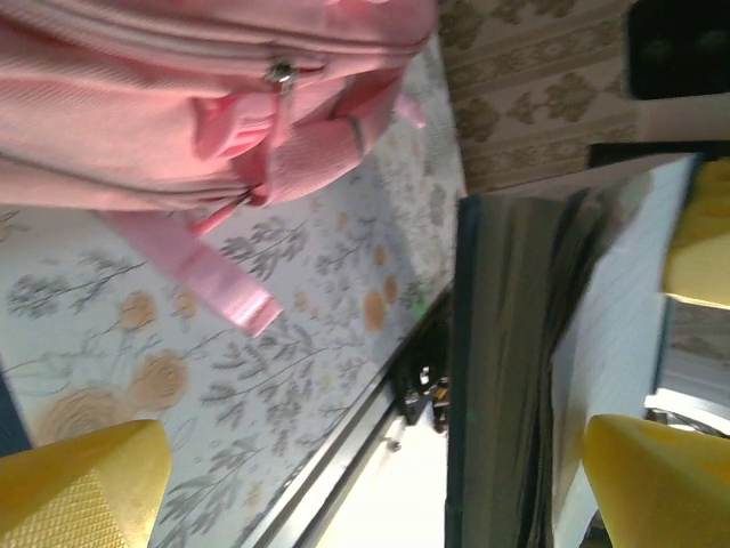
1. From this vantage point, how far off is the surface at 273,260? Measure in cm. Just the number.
30
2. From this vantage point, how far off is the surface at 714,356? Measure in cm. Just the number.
59
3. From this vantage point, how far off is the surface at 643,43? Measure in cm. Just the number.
18
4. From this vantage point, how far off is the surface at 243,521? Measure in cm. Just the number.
26
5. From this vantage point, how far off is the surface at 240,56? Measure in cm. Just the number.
15
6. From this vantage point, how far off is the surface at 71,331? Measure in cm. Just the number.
19
